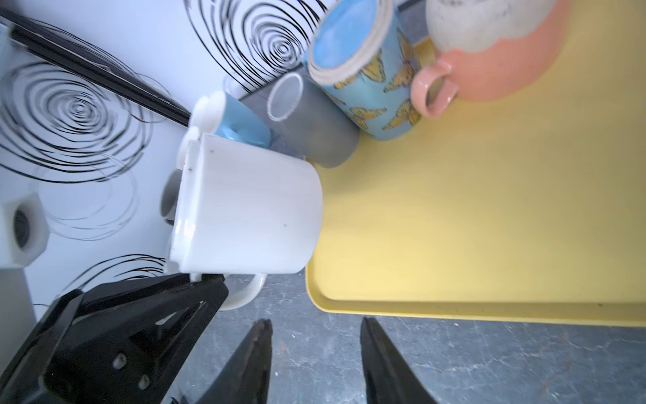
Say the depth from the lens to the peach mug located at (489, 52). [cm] 16.4 cm
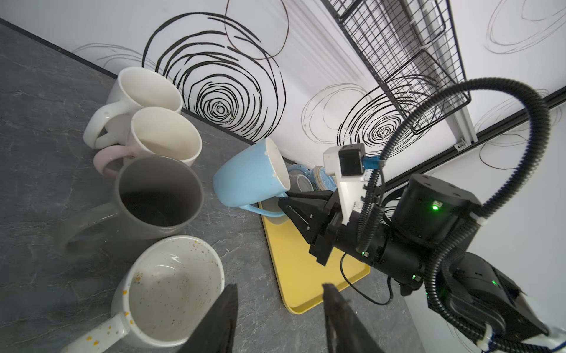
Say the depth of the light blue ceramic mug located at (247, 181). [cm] 27.5 cm
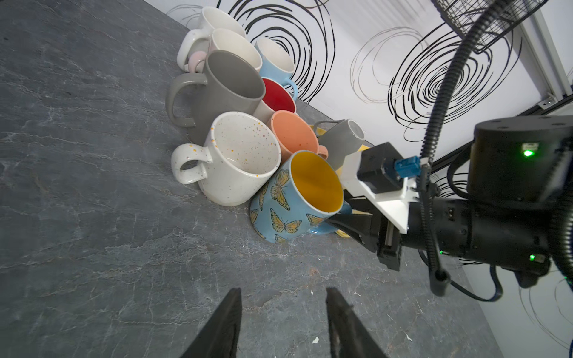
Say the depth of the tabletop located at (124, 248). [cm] 20.5 cm
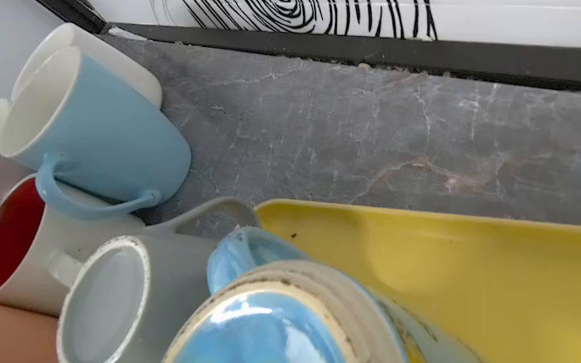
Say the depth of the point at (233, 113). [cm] 37.6 cm
